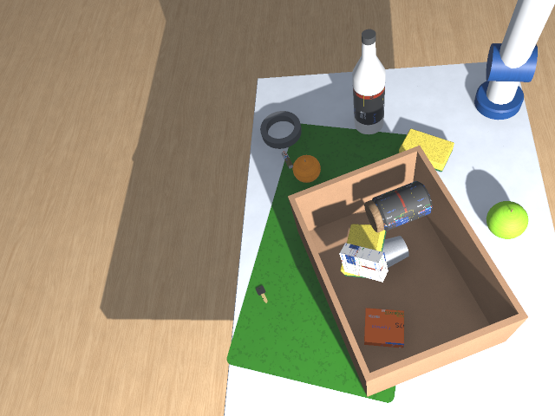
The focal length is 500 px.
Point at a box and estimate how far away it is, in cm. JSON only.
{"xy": [364, 262], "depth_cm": 96.0}
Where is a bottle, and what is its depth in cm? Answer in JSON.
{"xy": [368, 87], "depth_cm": 114.3}
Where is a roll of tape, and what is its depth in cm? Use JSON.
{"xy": [276, 119], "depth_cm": 135.3}
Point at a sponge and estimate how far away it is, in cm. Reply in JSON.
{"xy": [431, 147], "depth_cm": 121.0}
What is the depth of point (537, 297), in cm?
103.3
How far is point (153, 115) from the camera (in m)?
2.44
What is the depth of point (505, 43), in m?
1.08
